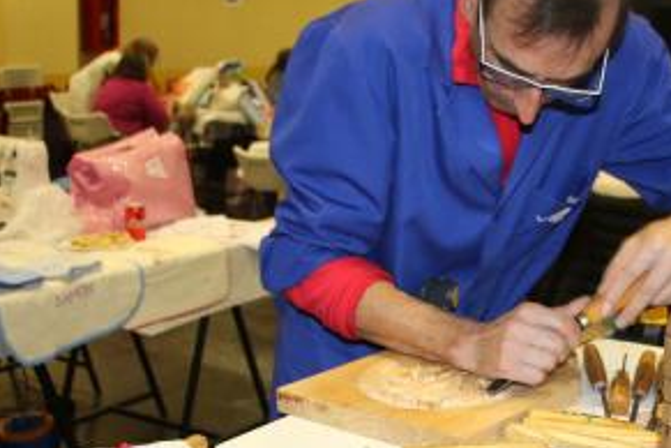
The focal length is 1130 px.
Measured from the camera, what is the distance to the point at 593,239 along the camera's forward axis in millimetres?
4758

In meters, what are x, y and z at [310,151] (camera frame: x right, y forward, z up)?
(-0.04, 1.75, 0.11)

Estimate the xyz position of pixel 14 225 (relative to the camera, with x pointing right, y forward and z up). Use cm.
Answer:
(-104, 375, -1)

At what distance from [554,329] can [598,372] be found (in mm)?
251

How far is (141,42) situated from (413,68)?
22.3 ft

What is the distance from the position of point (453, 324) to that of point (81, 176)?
95.9 inches

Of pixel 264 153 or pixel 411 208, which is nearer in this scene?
pixel 411 208

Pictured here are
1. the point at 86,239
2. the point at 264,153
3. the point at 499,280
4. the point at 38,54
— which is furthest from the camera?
the point at 38,54

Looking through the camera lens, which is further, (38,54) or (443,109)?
(38,54)

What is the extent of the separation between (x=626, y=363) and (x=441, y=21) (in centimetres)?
63

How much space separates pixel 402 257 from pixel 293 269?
20 cm

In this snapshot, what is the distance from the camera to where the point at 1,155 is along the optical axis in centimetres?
399

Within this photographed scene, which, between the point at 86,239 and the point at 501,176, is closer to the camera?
the point at 501,176

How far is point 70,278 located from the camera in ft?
10.6

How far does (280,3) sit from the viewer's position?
11.4 metres

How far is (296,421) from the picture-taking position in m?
1.61

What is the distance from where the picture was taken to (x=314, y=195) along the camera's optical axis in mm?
1734

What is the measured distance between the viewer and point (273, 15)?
1144 cm

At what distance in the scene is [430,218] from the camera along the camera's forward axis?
70.6 inches

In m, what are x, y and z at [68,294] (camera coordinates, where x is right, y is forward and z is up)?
(-0.75, 3.19, -0.20)

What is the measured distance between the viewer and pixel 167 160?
4015 mm

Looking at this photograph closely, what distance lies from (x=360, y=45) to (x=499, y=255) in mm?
433

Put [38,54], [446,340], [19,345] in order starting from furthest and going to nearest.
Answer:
1. [38,54]
2. [19,345]
3. [446,340]
